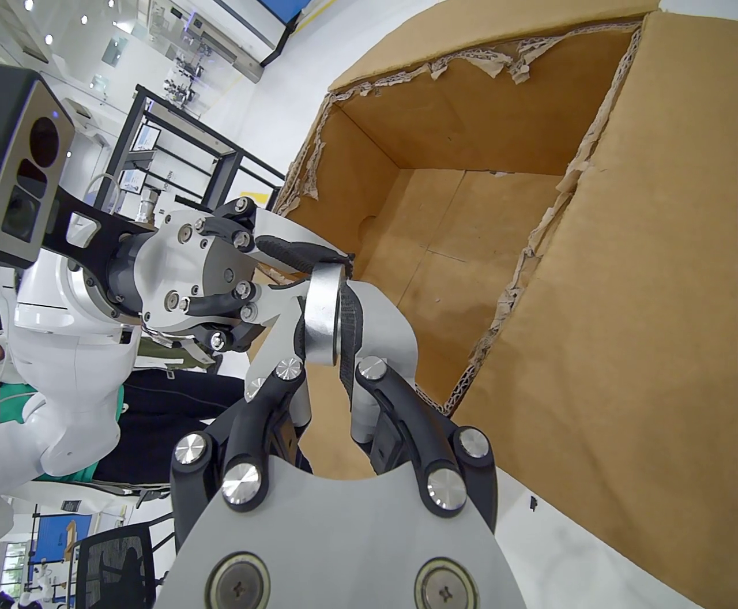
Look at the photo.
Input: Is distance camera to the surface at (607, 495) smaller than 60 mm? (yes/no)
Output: No
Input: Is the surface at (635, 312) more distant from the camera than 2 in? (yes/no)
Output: Yes
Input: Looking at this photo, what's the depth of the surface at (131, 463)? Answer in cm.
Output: Roughly 62.8 cm from the viewpoint.
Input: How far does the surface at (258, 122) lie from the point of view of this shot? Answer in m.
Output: Depth: 3.436 m.
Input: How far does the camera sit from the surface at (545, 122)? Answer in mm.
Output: It's 206 mm away.
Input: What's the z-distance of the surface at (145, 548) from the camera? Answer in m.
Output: That's 1.095 m.
